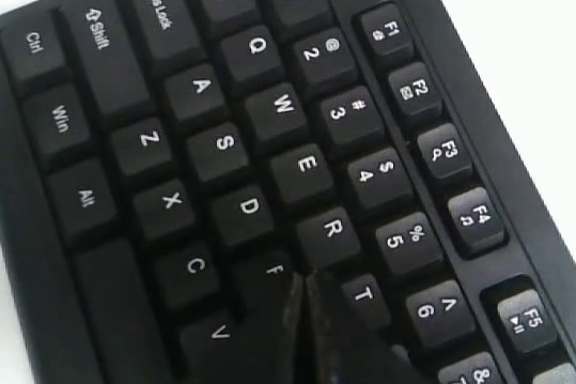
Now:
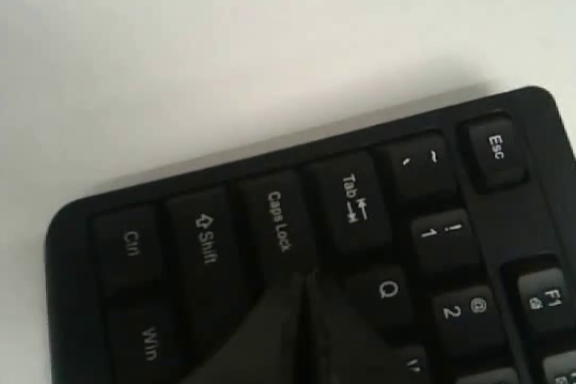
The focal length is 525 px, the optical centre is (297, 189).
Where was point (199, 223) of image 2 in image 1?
[89, 16]
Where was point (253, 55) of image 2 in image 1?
out of view
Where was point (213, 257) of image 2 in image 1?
[105, 42]
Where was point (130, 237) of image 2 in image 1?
[33, 38]
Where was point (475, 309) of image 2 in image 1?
[329, 49]
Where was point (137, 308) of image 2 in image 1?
[46, 94]
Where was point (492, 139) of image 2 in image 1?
out of view
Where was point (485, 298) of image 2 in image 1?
[337, 40]
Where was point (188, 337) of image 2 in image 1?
[93, 110]
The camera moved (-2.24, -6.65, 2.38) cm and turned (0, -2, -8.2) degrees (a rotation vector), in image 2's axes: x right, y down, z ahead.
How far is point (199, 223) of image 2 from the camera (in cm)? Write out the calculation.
Match in image 1: (89, 16)
Lens distortion: small
With the camera's turn undone = (89, 16) rotated by (0, 2, 8.2) degrees = (136, -8)
Disparity in y = -8 - 223 = -231 px
Pixels from centre = -8 - 189 = -197 px
Depth = (focal length * move down - pixels from centre * move ahead) / disparity = (525 * (-6.65) - (-197) * 2.38) / (-231) = (-3491.25 - (-468.86)) / (-231) = -3022.39 / (-231) = 13.1 cm
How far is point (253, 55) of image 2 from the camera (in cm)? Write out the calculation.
Match in image 1: out of view, so can't triangulate
Estimated depth ≈ 15.8 cm
